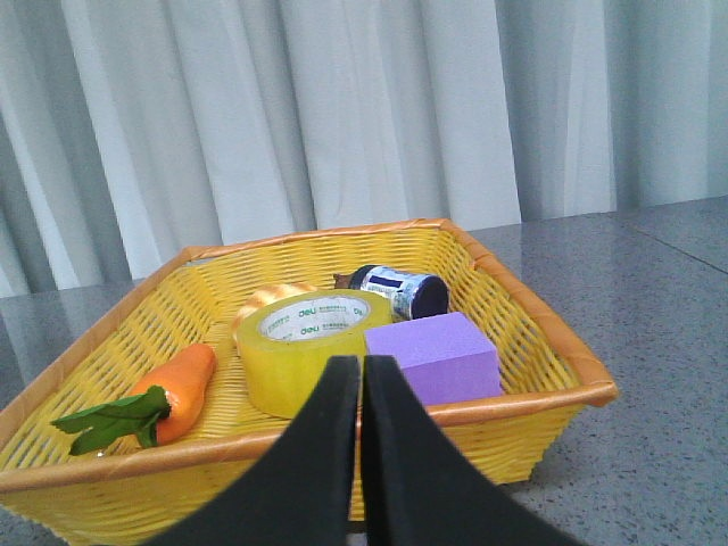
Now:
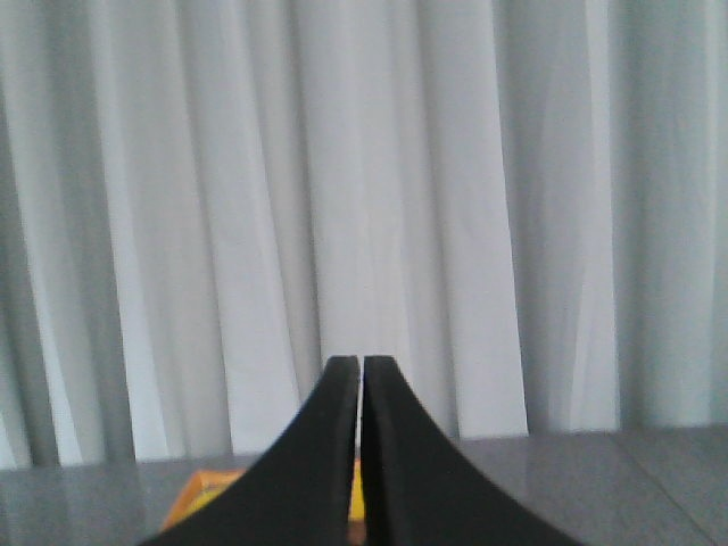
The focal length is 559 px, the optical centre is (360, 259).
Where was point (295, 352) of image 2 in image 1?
[279, 156]
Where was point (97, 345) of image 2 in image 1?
[76, 167]
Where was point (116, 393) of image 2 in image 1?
[104, 216]
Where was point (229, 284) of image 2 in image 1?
[201, 84]
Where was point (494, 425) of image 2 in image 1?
[487, 217]
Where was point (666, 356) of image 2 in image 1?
[662, 129]
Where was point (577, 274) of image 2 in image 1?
[568, 41]
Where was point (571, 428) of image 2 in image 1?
[566, 212]
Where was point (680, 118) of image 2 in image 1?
out of view
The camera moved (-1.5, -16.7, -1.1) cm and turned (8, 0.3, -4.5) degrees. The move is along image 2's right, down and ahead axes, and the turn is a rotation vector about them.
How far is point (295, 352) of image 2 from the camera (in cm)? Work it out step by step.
Match in image 1: (279, 156)
Lens distortion: small
With the camera's turn undone = (279, 156) rotated by (-8, -0.3, 4.5) degrees = (283, 229)
Parallax in y = 229 - 352 = -123 px
Pixels from centre = 229 - 259 = -30 px
Depth = (focal length * move down - pixels from centre * move ahead) / parallax = (559 * (-16.7) - (-30) * (-1.1)) / (-123) = (-9335.3 - 33) / (-123) = -9368.3 / (-123) = 76.2 cm
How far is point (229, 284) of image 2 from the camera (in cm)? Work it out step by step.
Match in image 1: (201, 84)
Lens distortion: small
With the camera's turn undone = (201, 84) rotated by (-8, -0.3, 4.5) degrees = (214, 155)
Parallax in y = 155 - 284 = -129 px
Pixels from centre = 155 - 259 = -104 px
Depth = (focal length * move down - pixels from centre * move ahead) / parallax = (559 * (-16.7) - (-104) * (-1.1)) / (-129) = (-9335.3 - 114.4) / (-129) = -9449.7 / (-129) = 73.3 cm
